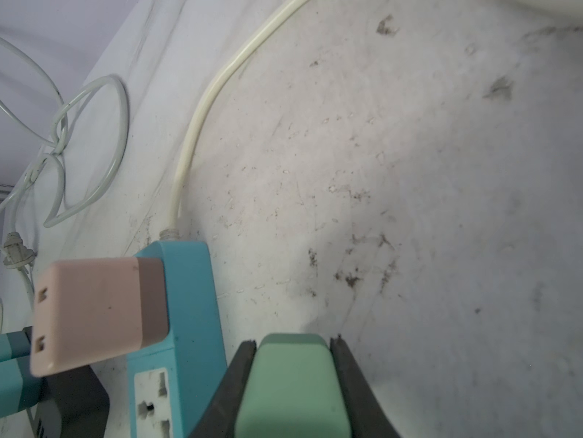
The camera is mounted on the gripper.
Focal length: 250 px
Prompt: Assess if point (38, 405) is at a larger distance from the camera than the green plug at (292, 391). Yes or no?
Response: Yes

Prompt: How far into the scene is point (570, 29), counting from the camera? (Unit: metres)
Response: Approximately 0.079 metres

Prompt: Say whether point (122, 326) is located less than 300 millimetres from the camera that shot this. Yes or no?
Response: Yes

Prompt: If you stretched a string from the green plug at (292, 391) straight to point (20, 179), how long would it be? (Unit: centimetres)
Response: Approximately 75.5 centimetres

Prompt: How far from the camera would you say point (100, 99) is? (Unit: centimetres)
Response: Approximately 30.3 centimetres

